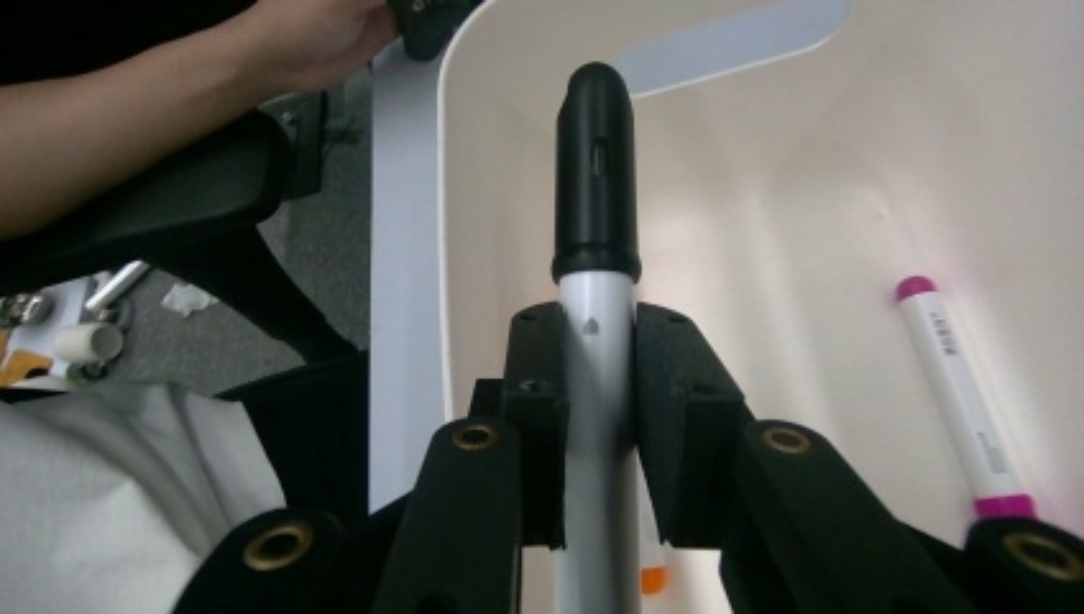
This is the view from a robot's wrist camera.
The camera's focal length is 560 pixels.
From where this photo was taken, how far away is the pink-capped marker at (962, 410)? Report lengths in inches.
About 8.2 in.
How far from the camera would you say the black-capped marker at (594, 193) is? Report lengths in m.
About 0.110 m from the camera.
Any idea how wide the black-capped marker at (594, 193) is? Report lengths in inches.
About 0.6 in.
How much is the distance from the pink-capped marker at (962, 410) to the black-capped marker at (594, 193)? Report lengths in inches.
Approximately 7.4 in.
